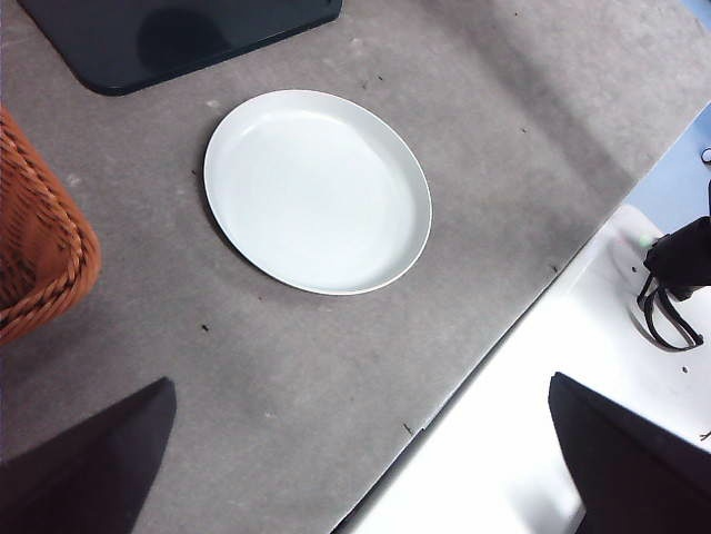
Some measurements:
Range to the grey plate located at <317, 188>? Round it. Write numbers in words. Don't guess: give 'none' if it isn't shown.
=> Forty-two centimetres.
